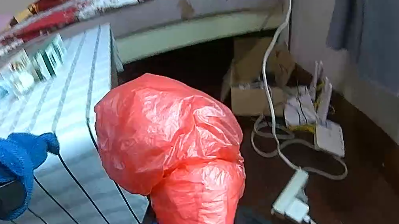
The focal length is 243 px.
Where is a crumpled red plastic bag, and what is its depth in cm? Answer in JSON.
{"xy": [177, 163], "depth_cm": 9.5}
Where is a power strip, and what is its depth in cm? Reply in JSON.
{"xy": [292, 203], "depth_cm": 55.1}
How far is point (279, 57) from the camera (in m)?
0.97
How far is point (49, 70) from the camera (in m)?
0.38
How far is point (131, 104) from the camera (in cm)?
10.0
